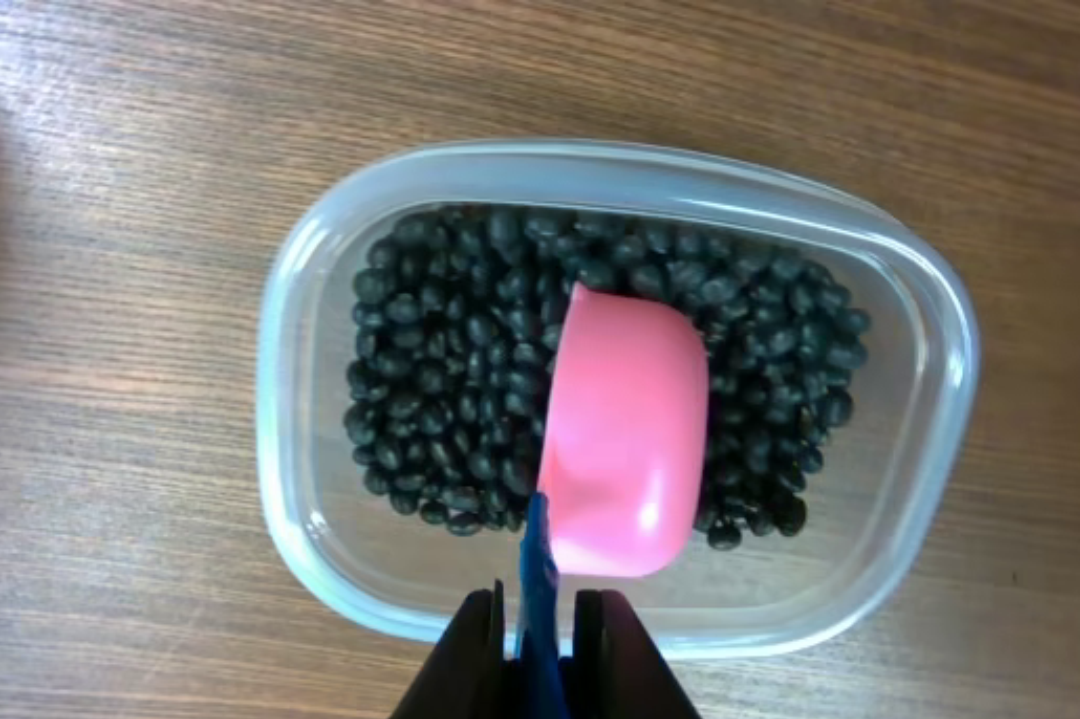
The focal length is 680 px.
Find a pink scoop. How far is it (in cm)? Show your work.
Location: (625, 439)
Endpoints: (548, 425), (704, 447)
Apparent span = √((704 − 548)² + (447 − 425)²) = 158 px
Physical span ≈ 3.9 cm
Depth = focal length × physical span ÷ apparent span = 680 × 3.9 ÷ 158 = 16.8 cm
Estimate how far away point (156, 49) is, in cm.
18.6
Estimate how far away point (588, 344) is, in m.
0.163
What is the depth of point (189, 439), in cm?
22.4
